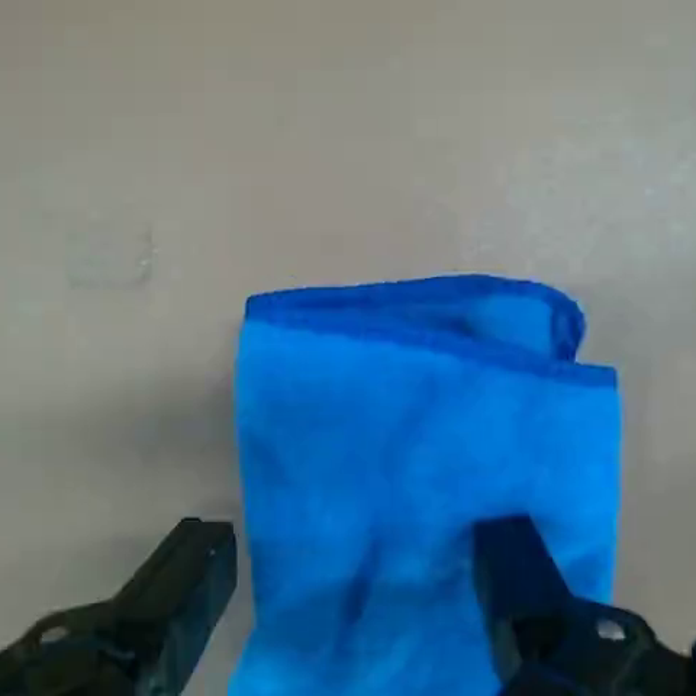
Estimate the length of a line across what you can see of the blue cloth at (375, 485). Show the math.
Real size ≈ 9.8 cm
Opposite edges: (241, 483), (618, 491)
Apparent size = √((618 − 241)² + (491 − 483)²) = 377 px
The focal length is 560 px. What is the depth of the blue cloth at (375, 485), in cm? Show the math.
Depth = focal length × real size ÷ apparent size = 560 × 9.8 ÷ 377 = 14.6 cm
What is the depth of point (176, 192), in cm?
18.2
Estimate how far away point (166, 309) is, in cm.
18.5
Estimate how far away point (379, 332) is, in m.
0.141
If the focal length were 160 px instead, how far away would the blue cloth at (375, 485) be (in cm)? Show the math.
Depth = focal length × real size ÷ apparent size = 160 × 9.8 ÷ 377 = 4.2 cm
